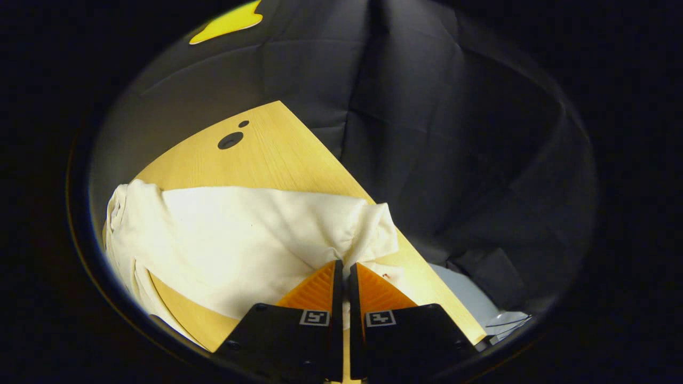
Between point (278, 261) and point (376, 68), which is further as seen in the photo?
point (376, 68)

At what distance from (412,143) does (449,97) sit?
22.5 cm

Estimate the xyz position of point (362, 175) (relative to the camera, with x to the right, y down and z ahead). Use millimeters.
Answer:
(80, -97, 702)

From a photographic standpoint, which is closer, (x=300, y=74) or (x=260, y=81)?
(x=260, y=81)

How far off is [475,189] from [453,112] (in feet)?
0.920

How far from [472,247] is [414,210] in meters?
0.309

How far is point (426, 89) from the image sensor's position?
381 mm

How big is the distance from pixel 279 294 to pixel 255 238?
63mm

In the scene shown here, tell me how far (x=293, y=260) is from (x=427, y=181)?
0.535m

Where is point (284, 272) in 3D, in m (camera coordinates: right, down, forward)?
(-0.049, 0.073, 0.126)

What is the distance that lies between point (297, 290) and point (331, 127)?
659 mm

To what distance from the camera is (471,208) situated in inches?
18.02

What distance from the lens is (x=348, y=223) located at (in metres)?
0.141

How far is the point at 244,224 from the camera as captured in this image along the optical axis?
0.490 feet

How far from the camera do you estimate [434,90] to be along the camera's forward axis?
368mm

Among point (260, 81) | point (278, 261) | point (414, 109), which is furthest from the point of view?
point (414, 109)

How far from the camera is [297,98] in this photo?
451 mm

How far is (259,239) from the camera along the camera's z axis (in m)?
0.143

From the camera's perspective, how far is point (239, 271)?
0.120 meters

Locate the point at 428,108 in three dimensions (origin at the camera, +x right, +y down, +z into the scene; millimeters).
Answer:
(268, -314, 420)

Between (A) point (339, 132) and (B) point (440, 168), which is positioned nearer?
(B) point (440, 168)

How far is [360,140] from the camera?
629 millimetres

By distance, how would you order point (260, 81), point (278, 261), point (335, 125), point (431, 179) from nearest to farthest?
point (278, 261) → point (260, 81) → point (431, 179) → point (335, 125)
